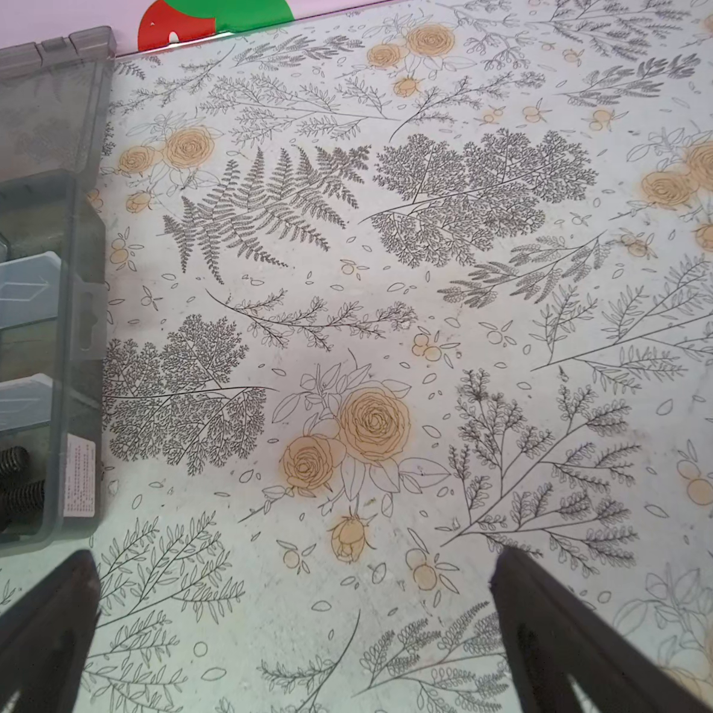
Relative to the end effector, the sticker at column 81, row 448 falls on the left.
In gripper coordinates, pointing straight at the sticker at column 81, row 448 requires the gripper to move down.
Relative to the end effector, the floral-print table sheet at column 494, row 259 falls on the right.
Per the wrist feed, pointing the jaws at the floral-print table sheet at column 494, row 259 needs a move up.
